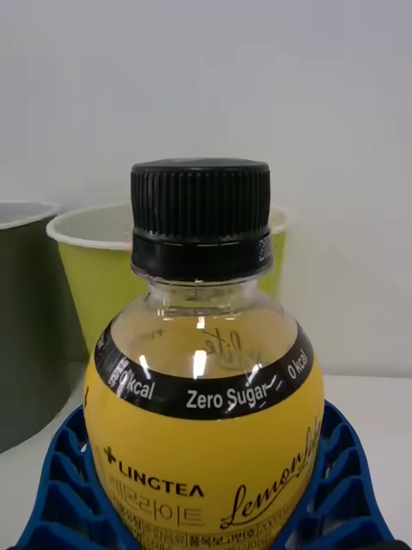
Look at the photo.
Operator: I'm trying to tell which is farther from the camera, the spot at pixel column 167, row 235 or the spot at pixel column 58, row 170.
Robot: The spot at pixel column 58, row 170.
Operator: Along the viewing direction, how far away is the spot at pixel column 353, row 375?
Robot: 45.2 cm.
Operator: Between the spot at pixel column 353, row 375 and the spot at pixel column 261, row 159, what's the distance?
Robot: 30.8 cm.
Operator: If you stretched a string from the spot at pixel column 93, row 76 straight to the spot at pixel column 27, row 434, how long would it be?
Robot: 37.7 cm.
